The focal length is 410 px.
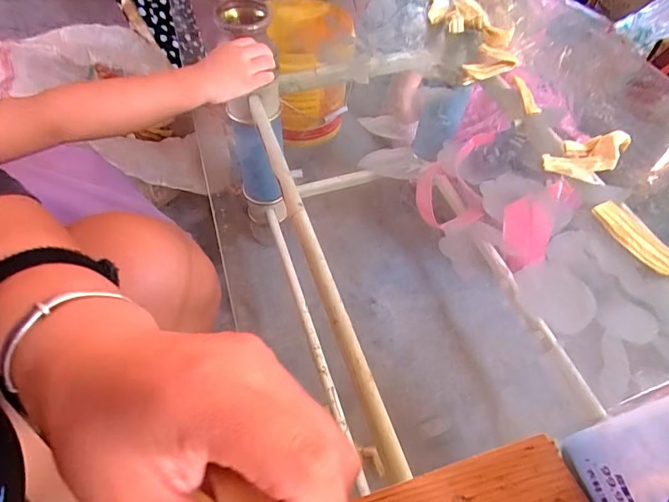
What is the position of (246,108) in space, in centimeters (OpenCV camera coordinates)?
(-11.9, -19.2, 55.1)

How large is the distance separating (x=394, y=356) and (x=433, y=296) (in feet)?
0.50

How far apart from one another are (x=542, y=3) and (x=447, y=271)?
0.92 metres

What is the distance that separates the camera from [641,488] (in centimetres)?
15.4

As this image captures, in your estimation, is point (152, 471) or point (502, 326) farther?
point (502, 326)

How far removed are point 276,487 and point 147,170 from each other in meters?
0.69

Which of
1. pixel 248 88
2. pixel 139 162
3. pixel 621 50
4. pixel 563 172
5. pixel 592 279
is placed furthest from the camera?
pixel 621 50

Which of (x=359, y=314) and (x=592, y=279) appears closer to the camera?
(x=592, y=279)

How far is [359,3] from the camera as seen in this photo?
3.616 ft

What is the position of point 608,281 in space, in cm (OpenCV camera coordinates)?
(19.4, 2.1, 28.8)

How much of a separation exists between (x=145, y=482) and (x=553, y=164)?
36.4 cm

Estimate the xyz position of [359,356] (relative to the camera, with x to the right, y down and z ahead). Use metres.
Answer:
(0.021, 0.089, 0.347)

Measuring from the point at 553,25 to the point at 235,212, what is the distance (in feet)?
3.64

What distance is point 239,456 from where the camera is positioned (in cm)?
11.5

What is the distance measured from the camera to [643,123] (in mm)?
397

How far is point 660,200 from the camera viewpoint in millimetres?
336

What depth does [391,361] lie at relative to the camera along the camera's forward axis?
0.71 meters

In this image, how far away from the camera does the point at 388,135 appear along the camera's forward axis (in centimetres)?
37.2

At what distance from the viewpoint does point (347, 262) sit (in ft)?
2.72

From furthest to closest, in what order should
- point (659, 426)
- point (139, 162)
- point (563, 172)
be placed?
point (139, 162), point (563, 172), point (659, 426)

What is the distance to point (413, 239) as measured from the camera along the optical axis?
2.793ft

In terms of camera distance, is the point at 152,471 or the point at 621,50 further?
the point at 621,50

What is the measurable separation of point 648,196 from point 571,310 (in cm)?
14.7
